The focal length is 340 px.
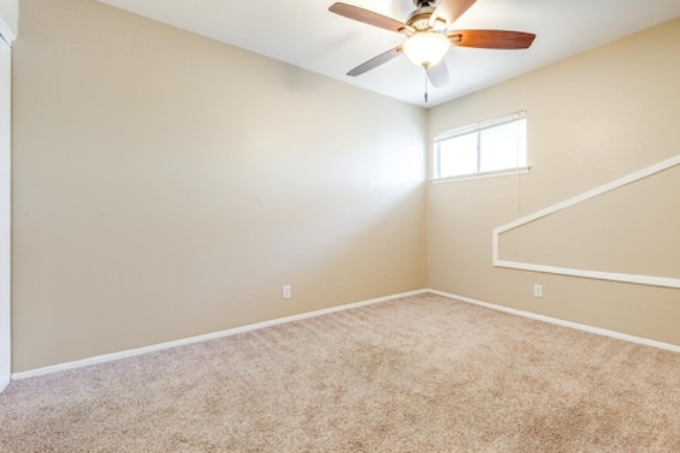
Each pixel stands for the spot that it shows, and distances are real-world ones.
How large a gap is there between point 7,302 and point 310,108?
274 cm

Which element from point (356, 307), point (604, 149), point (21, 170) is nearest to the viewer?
point (21, 170)

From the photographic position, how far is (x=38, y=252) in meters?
2.37

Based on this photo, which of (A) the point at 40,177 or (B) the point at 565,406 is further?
(A) the point at 40,177

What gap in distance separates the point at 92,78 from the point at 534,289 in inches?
164

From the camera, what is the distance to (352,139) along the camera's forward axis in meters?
3.83

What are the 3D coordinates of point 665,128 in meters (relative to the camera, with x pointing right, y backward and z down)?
(2.54, -2.41, -0.77)

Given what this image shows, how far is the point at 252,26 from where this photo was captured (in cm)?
270

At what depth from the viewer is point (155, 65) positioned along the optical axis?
270 cm

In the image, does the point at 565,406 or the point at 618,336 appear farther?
the point at 618,336

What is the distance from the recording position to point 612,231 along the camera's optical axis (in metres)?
2.72

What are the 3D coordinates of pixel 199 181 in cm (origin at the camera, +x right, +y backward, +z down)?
(-117, -293, -38)

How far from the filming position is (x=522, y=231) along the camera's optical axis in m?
3.39

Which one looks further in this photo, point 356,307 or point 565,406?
point 356,307

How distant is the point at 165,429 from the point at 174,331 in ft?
3.87

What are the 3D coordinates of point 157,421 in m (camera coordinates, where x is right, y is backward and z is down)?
(-0.92, -1.84, 0.99)

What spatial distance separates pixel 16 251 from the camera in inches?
90.8

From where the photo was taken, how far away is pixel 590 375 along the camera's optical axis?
2.10 m

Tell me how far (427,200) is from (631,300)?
95.8 inches

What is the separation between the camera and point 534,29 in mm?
2543

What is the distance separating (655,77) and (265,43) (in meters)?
3.21

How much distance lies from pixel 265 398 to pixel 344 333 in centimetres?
114

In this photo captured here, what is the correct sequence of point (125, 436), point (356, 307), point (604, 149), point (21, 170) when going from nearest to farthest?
point (125, 436)
point (21, 170)
point (604, 149)
point (356, 307)
